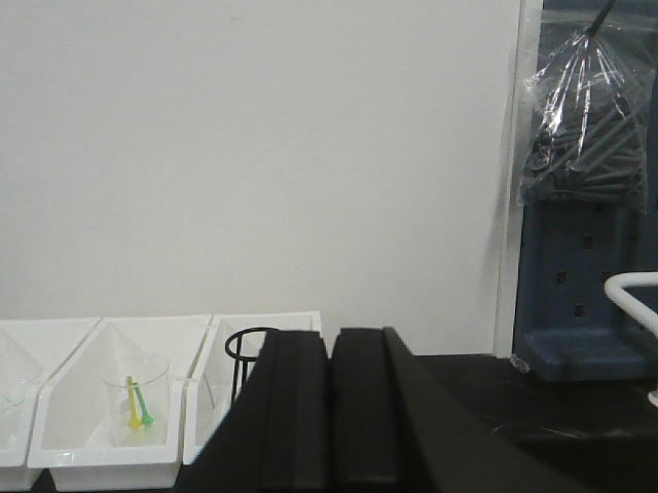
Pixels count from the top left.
d(the spot at pixel [504, 216], the spot at pixel [329, 68]) (cm) ... 35
the spot at pixel [238, 140] range from camera (cm) ... 75
the spot at pixel [106, 281]–the spot at pixel [238, 140] distance (cm) ... 30
